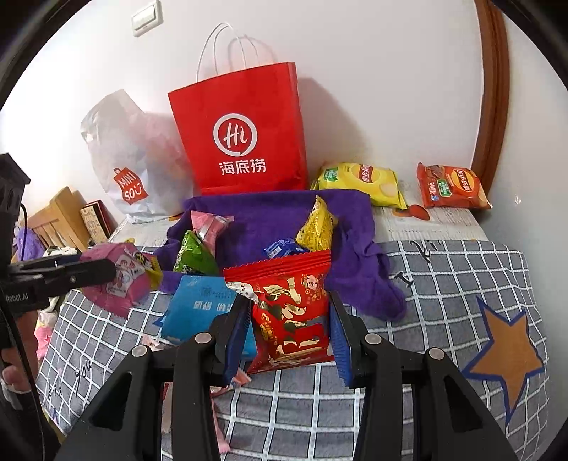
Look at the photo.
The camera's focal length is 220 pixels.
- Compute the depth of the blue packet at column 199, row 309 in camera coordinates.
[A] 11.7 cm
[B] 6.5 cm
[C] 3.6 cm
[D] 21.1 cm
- [D] 21.1 cm
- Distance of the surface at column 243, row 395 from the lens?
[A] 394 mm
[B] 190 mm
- [B] 190 mm
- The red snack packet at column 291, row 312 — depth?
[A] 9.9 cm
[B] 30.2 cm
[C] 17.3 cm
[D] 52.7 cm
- [A] 9.9 cm
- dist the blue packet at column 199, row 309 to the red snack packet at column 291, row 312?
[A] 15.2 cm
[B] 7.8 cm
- [A] 15.2 cm
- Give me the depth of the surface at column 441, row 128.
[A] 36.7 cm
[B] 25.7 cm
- [A] 36.7 cm
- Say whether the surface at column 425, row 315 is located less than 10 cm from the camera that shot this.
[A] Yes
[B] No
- [B] No
